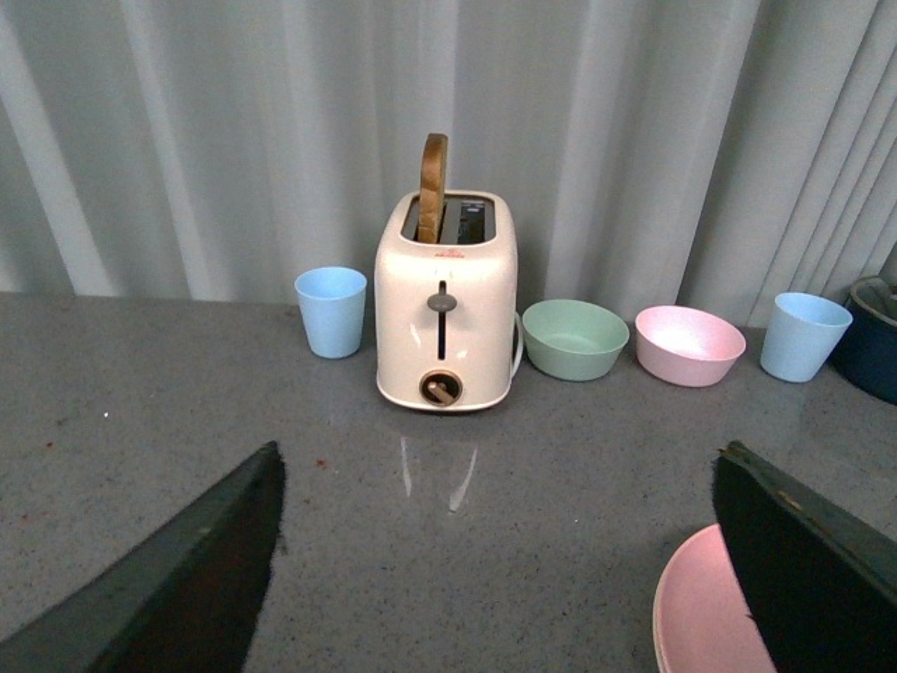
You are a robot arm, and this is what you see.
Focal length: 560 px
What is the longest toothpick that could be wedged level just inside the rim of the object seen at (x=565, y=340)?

118mm

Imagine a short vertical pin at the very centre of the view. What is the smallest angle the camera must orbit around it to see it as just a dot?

60°

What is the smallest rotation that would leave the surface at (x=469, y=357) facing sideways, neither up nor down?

1°

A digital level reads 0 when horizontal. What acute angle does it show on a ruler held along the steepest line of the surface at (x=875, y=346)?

88°

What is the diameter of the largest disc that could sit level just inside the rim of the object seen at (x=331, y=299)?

76mm

